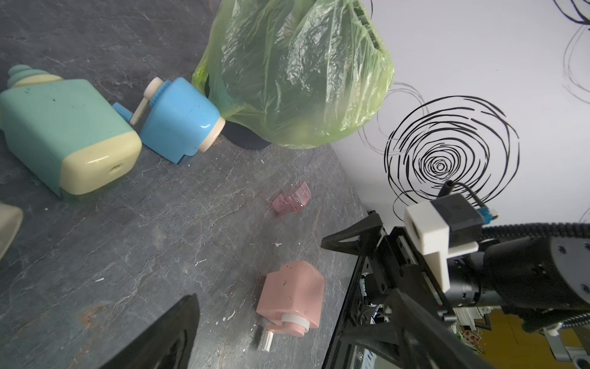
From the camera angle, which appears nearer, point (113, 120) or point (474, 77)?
point (113, 120)

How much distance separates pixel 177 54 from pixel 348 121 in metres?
0.304

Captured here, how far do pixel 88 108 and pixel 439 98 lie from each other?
695 millimetres

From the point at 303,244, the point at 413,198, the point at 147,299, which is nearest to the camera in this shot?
the point at 147,299

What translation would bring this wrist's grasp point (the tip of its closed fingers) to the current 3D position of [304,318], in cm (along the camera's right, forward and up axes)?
(1.4, 14.8, -9.5)

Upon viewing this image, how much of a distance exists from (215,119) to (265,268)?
0.213 meters

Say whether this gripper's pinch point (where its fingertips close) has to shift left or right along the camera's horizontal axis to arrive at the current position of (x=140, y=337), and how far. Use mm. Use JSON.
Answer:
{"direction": "left", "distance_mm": 50}

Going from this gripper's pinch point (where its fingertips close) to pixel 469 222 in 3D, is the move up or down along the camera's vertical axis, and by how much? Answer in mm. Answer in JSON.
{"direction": "up", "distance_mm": 24}

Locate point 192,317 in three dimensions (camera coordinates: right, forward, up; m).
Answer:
(-0.044, 0.090, -0.054)

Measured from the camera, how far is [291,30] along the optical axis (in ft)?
0.619

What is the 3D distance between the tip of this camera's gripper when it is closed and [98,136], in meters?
0.180

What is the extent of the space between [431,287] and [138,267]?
29.3 centimetres

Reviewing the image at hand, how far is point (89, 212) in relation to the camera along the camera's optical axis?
19.5 cm

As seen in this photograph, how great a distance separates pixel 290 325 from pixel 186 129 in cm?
24.0

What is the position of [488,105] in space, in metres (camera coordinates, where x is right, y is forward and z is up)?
(0.488, 0.512, 0.189)

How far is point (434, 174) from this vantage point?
61.7 centimetres

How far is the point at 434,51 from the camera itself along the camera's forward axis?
52.3 cm

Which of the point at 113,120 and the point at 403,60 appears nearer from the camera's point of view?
the point at 113,120

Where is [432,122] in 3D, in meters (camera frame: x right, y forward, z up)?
(0.391, 0.576, 0.167)

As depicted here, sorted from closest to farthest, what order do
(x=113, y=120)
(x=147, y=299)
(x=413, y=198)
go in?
1. (x=113, y=120)
2. (x=147, y=299)
3. (x=413, y=198)

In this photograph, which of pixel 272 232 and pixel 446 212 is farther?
pixel 272 232

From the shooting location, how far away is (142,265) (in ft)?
0.692

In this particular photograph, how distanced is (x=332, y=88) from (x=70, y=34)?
0.307 metres

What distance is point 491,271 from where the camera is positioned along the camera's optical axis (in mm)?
207

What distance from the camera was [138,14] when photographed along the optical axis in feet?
1.033

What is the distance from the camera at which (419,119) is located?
1.928ft

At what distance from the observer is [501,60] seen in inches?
18.75
